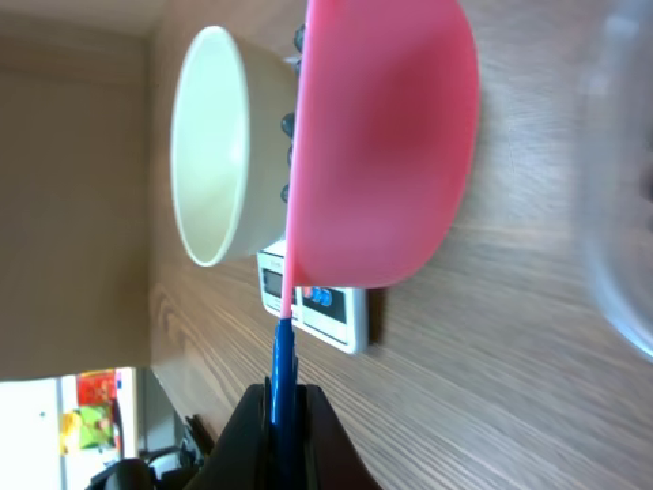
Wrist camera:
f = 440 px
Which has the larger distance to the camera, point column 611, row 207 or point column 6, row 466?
point column 6, row 466
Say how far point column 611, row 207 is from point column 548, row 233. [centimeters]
2.9
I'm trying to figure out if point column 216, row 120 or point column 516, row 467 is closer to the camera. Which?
point column 516, row 467
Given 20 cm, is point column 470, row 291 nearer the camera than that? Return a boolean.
false
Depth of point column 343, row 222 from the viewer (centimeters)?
9.1
